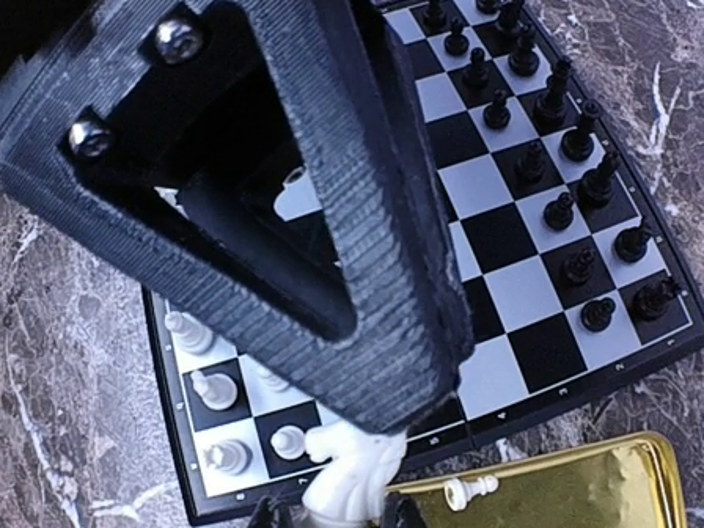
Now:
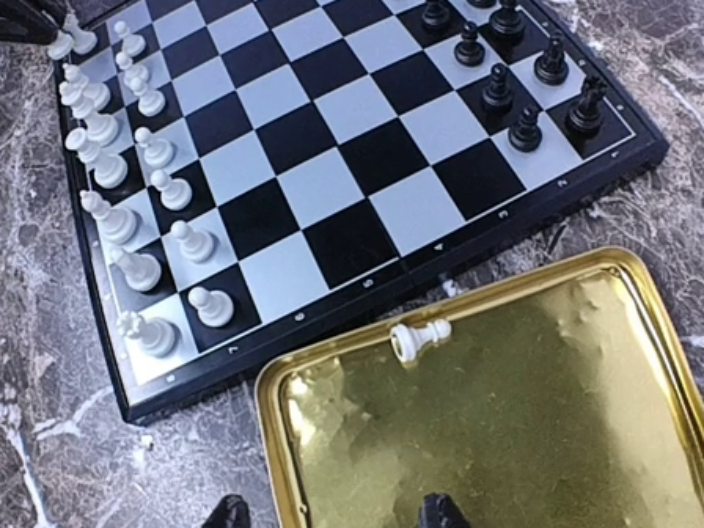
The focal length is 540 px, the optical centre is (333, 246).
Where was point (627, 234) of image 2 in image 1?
[663, 413]
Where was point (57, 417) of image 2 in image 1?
[116, 499]
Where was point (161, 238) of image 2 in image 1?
[237, 358]
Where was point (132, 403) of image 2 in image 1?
[201, 512]
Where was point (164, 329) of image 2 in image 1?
[239, 454]
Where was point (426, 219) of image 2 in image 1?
[494, 387]
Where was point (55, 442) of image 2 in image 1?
[113, 522]
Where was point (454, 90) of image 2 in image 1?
[539, 254]
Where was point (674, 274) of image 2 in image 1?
[695, 452]
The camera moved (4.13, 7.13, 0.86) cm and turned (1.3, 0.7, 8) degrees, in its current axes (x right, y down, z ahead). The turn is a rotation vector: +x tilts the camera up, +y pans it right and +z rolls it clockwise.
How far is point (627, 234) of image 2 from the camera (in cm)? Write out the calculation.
In image 1: (663, 413)
Lens distortion: too large to triangulate
Estimated depth ≈ 22.3 cm
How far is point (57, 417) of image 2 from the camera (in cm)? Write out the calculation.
In image 1: (116, 499)
Lens distortion: too large to triangulate
Estimated depth ≈ 24.4 cm
